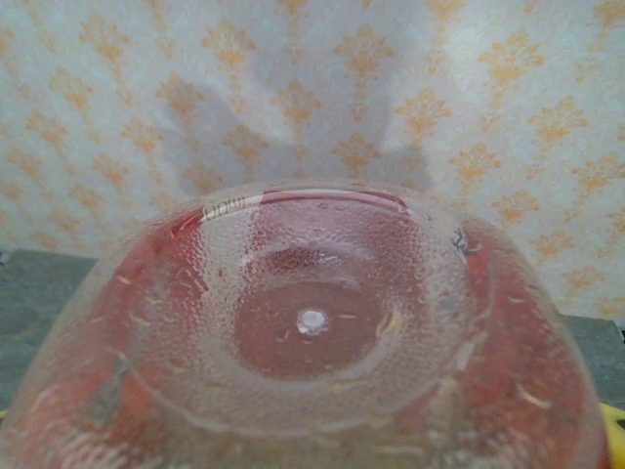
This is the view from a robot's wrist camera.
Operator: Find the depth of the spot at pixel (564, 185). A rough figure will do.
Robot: 18 in.
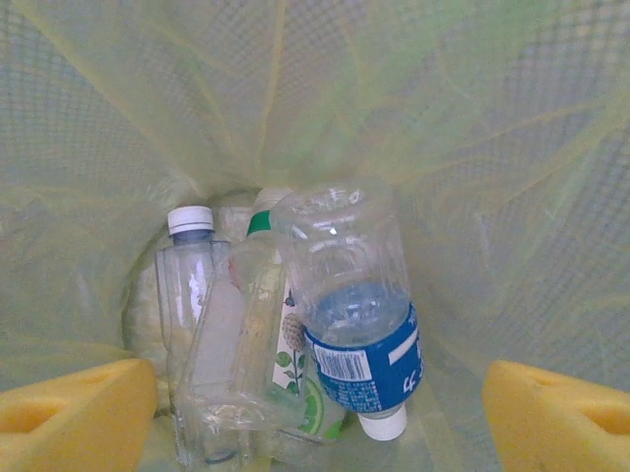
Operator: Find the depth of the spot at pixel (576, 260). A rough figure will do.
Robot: 4 in.
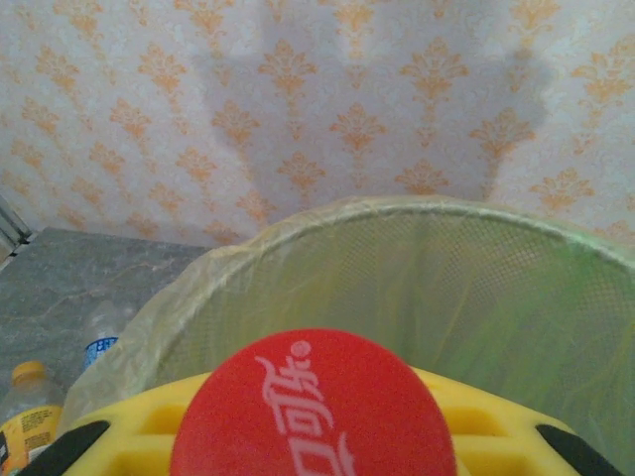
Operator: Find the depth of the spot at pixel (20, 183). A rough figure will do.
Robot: 25 in.
